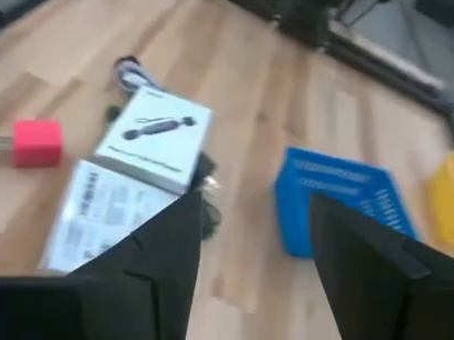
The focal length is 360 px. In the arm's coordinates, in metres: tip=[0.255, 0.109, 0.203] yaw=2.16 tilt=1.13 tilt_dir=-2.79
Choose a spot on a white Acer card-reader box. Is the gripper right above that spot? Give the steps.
White Acer card-reader box: pixel (149, 147)
Going straight down, the gripper lands: below the image
Gap right in the image ≈ 0.003 m
Gap up in the image ≈ 0.161 m
Image right, in the arm's axes = (cos(yaw), sin(yaw)) = (cos(2.16), sin(2.16)) = (-0.556, 0.831)
Image up, in the arm's axes = (-sin(yaw), cos(yaw)) = (-0.831, -0.556)
Move = gap right * image right + gap up * image up = 0.003 * (-0.556, 0.831) + 0.161 * (-0.831, -0.556) = (-0.135, -0.087) m
Target = tip + move = (0.255, 0.109) + (-0.135, -0.087) = (0.120, 0.022) m
Distance to move = sqrt((-0.135)^2 + (-0.087)^2) = 0.161 m
Lined up (within 0.02 m)? 0.161 >= 0.02, so no
